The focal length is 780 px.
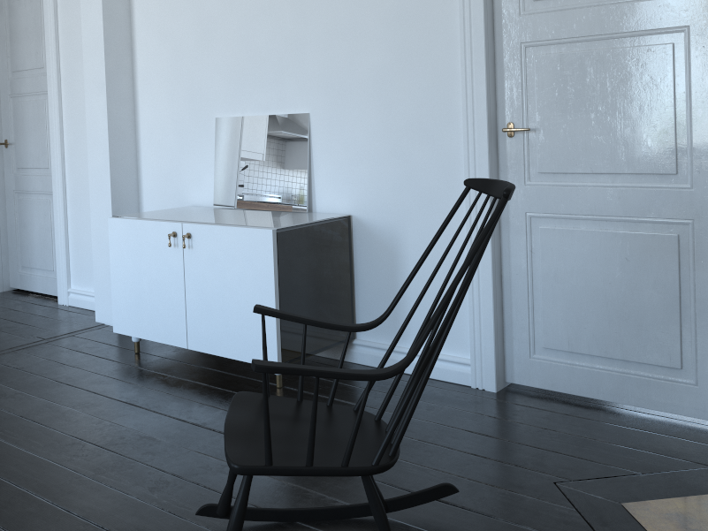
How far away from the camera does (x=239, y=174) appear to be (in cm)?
421

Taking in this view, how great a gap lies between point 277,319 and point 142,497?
102 cm

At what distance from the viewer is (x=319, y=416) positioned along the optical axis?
7.50 feet

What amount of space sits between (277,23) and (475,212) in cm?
149

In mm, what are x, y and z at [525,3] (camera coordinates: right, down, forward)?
(719, -1091, 3134)

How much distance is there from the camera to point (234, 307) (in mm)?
3611

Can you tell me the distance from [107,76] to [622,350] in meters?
3.26

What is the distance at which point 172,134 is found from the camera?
4.56 meters

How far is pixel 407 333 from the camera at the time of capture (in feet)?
12.2

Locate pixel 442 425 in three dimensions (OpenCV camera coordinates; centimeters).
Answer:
(34, 61, 312)

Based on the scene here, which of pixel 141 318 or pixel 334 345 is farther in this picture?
pixel 334 345

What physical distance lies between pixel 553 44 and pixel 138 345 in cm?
264

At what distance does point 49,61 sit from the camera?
17.1 feet

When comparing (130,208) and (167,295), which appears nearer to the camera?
(167,295)

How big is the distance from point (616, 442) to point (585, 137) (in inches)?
45.2

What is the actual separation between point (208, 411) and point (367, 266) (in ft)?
3.28

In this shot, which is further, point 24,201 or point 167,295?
point 24,201

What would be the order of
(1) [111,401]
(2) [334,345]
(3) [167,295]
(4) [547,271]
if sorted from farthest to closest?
(2) [334,345] > (3) [167,295] > (1) [111,401] > (4) [547,271]

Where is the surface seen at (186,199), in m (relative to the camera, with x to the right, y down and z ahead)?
(-0.98, -0.39, 4.57)

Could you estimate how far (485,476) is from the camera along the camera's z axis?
2.69 m

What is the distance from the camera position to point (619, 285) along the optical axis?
3111 millimetres

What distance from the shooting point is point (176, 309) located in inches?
153

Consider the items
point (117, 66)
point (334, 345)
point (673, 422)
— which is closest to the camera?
point (673, 422)
